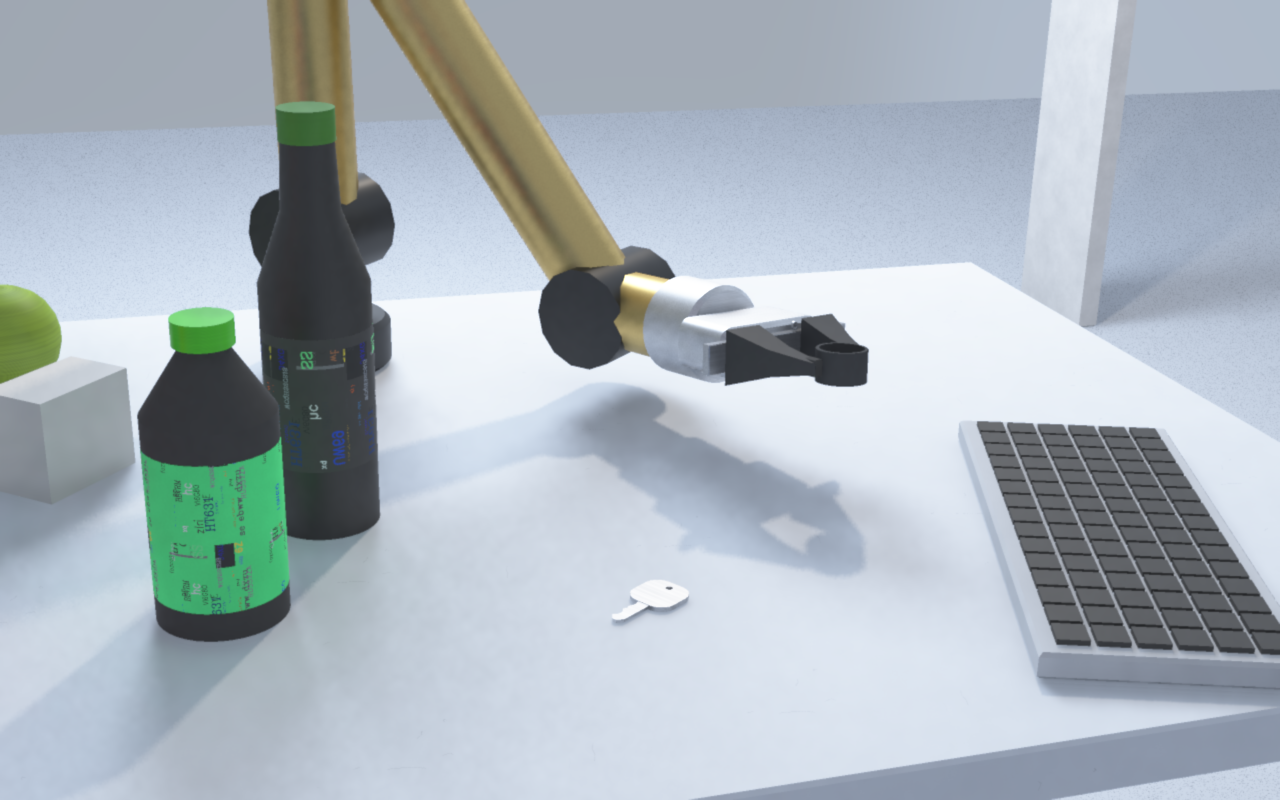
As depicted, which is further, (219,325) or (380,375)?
(380,375)

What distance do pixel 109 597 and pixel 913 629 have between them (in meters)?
0.404

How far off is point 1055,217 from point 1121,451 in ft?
8.546

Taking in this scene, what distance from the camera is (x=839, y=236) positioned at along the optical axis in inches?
161.30

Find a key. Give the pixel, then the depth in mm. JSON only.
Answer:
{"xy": [653, 599], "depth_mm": 831}

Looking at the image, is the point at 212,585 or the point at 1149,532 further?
the point at 1149,532

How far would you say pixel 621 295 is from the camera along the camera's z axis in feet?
3.474

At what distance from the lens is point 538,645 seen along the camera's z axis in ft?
2.595

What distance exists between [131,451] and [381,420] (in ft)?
0.522

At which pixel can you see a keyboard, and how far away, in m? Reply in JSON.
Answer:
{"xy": [1120, 558], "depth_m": 0.855}

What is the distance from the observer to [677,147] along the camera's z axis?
5.046 m

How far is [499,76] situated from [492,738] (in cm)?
49.4

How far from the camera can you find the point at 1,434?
36.60 inches

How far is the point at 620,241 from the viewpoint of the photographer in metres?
4.010

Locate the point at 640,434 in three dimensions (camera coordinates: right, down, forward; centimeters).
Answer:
(0.0, 2.2, 104.8)

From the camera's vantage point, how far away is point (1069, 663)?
2.513 ft

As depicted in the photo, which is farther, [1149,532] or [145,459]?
[1149,532]

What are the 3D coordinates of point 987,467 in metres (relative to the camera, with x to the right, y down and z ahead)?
(0.206, 0.040, 0.973)

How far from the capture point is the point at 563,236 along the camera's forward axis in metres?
1.068
